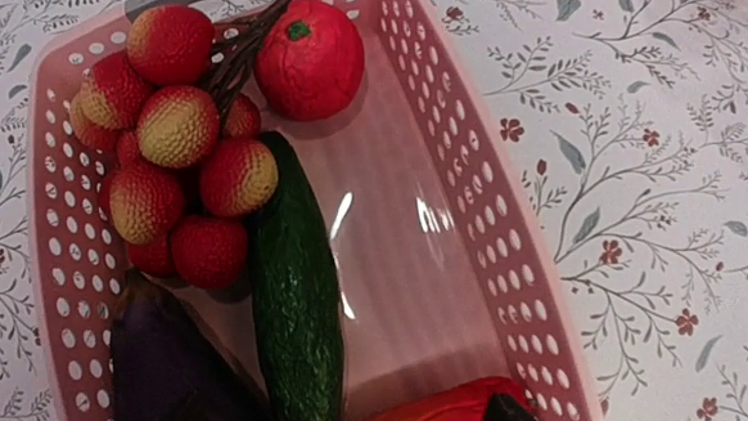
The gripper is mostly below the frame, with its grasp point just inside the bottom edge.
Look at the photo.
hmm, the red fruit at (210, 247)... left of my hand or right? Left.
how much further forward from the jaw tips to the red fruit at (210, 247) 0.101 meters.
